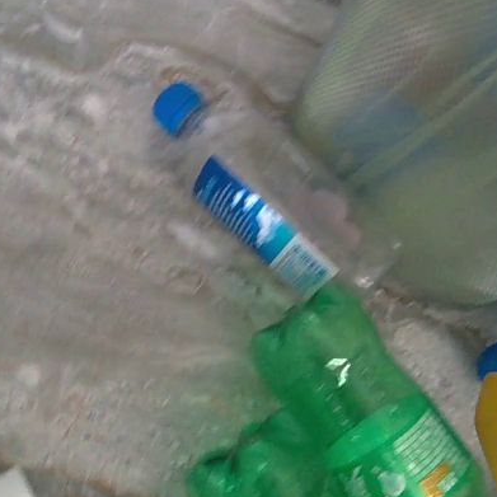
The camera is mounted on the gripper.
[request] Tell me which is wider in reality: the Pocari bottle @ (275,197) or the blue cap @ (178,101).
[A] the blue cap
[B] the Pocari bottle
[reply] B
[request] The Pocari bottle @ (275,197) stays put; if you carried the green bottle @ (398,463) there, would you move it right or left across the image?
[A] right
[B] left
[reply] B
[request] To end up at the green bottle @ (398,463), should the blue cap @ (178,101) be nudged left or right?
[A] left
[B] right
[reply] B
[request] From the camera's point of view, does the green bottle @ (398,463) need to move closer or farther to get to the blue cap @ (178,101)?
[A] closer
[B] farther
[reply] B
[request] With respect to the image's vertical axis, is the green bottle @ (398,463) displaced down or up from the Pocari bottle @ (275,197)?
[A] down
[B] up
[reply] A
